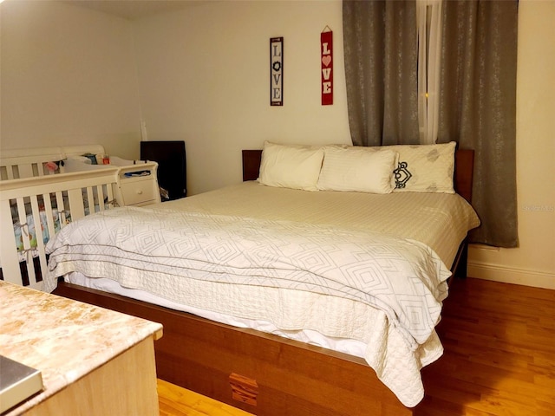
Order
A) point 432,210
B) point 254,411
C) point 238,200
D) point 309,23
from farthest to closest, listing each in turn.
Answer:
point 309,23 → point 238,200 → point 432,210 → point 254,411

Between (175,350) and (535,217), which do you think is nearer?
(175,350)

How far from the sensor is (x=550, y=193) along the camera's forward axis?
262cm

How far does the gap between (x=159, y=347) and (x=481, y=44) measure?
2.64m

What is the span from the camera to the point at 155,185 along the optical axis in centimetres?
311

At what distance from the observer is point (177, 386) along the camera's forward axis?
1792 mm

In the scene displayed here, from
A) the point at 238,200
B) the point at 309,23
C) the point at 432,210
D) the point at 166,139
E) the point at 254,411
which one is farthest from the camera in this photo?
the point at 166,139

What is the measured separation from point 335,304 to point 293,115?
232 cm

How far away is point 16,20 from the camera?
10.0ft

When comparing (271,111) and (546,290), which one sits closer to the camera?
(546,290)

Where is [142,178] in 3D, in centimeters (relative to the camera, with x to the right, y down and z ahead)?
(-102, -22, 300)

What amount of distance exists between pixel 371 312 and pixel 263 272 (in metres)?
0.42

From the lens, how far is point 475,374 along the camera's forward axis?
72.4 inches

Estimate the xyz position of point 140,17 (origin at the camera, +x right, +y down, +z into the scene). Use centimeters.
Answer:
(-136, -189, 394)

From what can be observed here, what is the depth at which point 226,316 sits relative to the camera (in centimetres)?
158

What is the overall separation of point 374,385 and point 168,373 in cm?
96

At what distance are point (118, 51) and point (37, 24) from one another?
0.80 meters

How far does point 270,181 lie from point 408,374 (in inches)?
79.6

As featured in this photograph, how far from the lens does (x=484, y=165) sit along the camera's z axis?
2719 millimetres

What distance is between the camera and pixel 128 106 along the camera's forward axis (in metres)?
4.05

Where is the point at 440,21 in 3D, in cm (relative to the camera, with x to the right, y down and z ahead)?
(111, -127, 269)

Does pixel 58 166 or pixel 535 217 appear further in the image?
pixel 58 166

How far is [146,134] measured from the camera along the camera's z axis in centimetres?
420
